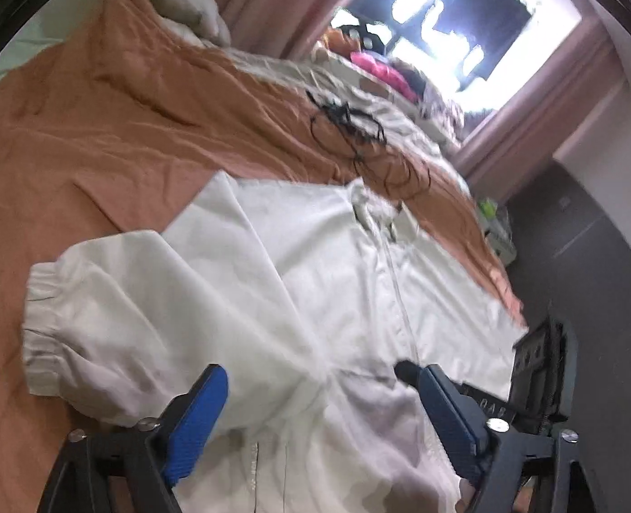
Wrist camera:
From the camera's viewpoint, the farther of point (270, 425) and point (555, 285) is point (555, 285).
The z-distance from the camera to point (245, 433) is 7.2 in.
The estimated depth of point (106, 283) from the camera is 7.9 in.
Point (541, 289) is at a depth of 53.8 in.
Looking through the camera, point (357, 296) is about 14.7 in away.
Point (254, 113) appears at a camera distance of 20.4 in.
